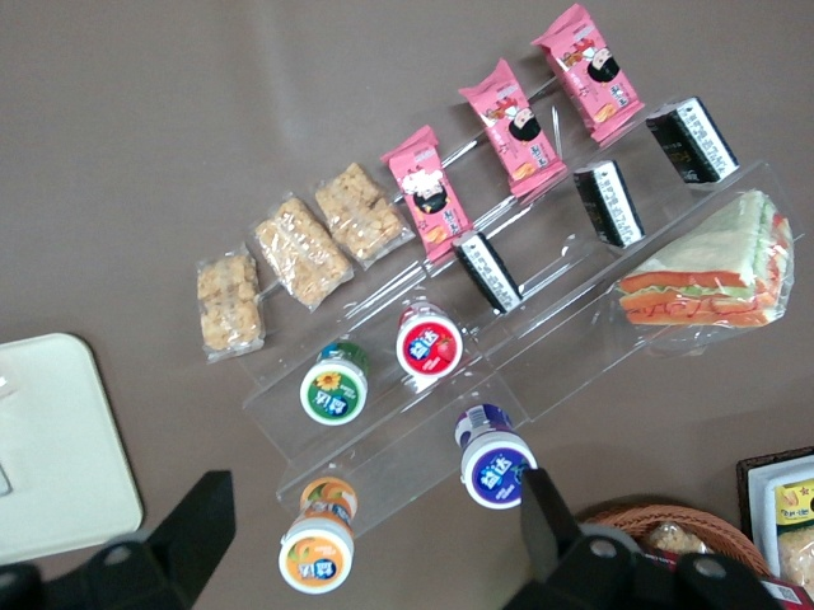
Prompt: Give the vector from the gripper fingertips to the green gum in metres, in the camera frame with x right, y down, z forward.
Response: -0.057, 0.016, 0.256

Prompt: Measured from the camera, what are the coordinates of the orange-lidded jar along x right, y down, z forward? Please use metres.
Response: -0.073, 0.187, 0.365

